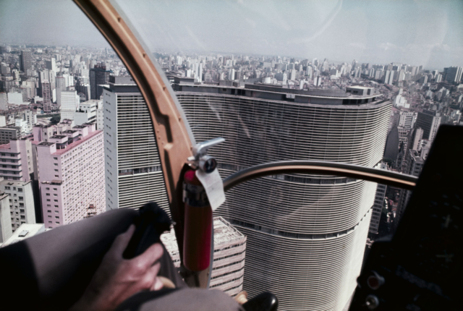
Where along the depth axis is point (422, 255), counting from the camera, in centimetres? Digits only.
71.2

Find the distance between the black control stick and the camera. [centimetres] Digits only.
77.4

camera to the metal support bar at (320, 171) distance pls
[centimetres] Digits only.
121.7

